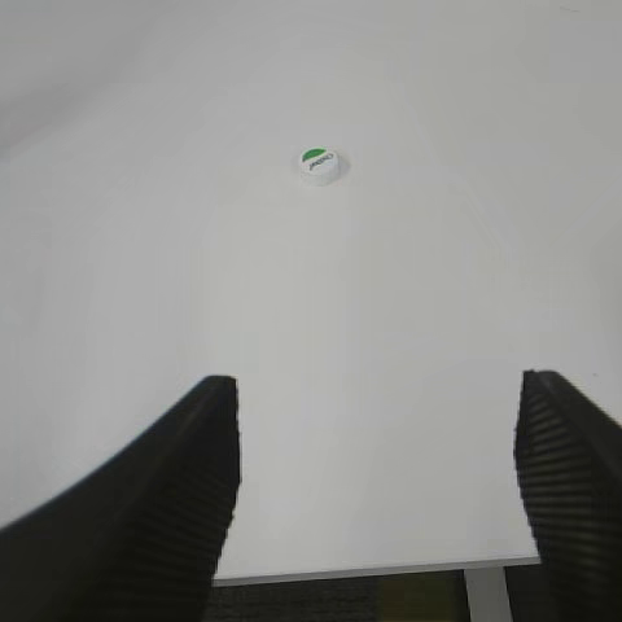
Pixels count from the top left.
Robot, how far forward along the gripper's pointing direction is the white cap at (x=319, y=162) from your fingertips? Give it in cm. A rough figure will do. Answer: 44
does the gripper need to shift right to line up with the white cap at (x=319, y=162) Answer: no
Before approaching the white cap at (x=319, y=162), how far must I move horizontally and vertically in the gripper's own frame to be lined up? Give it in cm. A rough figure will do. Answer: left by 4, then down by 5
